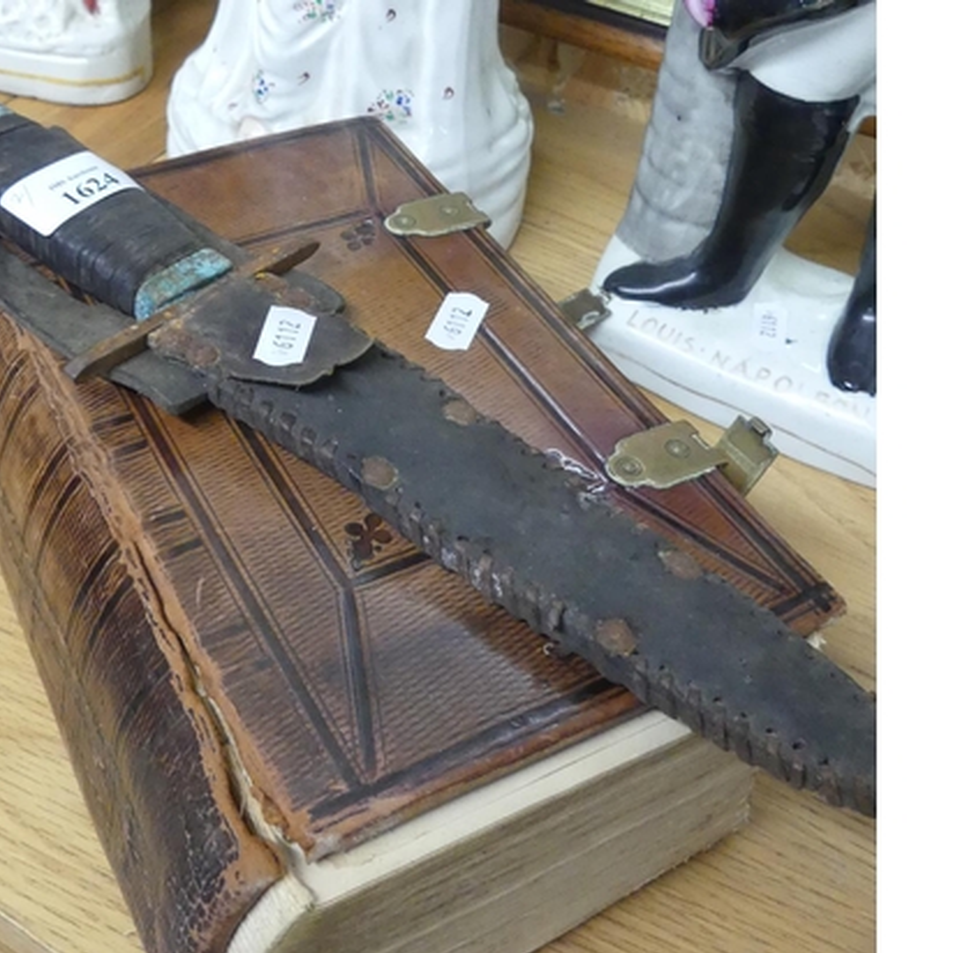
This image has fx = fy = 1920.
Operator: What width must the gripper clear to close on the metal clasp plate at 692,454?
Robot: About 16 millimeters.
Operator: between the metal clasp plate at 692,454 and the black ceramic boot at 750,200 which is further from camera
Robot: The black ceramic boot.
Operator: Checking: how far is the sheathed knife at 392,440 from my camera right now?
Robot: About 521 millimeters.
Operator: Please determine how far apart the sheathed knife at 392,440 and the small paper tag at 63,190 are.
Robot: About 136 millimeters.
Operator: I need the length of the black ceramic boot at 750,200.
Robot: About 89 millimeters.
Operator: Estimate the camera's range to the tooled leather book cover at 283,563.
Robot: About 517 millimeters.
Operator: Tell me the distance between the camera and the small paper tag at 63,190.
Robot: About 574 millimeters.
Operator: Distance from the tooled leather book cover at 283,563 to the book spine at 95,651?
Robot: About 60 millimeters.
